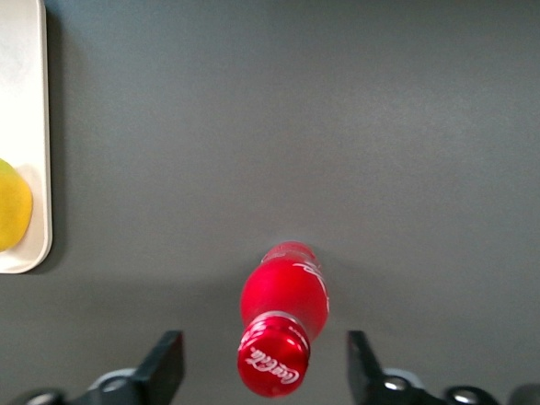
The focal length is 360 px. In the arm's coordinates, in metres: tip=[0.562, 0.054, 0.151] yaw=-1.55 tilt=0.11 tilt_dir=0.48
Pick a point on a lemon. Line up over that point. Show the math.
Lemon: at (3, 204)
Going straight down, the gripper lands at: (260, 343)
Gap right in the image ~ -0.221 m
Gap up in the image ~ 0.068 m
Image right, in the arm's axes = (cos(yaw), sin(yaw)) = (cos(-1.55), sin(-1.55)) = (0.021, -1.000)
Image up, in the arm's axes = (-sin(yaw), cos(yaw)) = (1.000, 0.021)
Move = gap right * image right + gap up * image up = -0.221 * (0.021, -1.000) + 0.068 * (1.000, 0.021) = (0.063, 0.222) m
New position = tip + move = (0.562, 0.054) + (0.063, 0.222) = (0.625, 0.276) m
Length of the move = sqrt(0.063**2 + 0.222**2) = 0.231 m
Lined up already (within 0.02 m)? 0.231 >= 0.02, so no
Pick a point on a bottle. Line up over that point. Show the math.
Bottle: at (283, 314)
Going straight down, the gripper lands at: (260, 343)
Gap right in the image ~ 0.011 m
Gap up in the image ~ 0.017 m
Image right, in the arm's axes = (cos(yaw), sin(yaw)) = (cos(-1.55), sin(-1.55)) = (0.021, -1.000)
Image up, in the arm's axes = (-sin(yaw), cos(yaw)) = (1.000, 0.021)
Move = gap right * image right + gap up * image up = 0.011 * (0.021, -1.000) + 0.017 * (1.000, 0.021) = (0.017, -0.011) m
New position = tip + move = (0.562, 0.054) + (0.017, -0.011) = (0.579, 0.043) m
Length of the move = sqrt(0.017**2 + (-0.011)**2) = 0.02025 m
Lined up already (within 0.02 m)? 0.02025 >= 0.02, so no
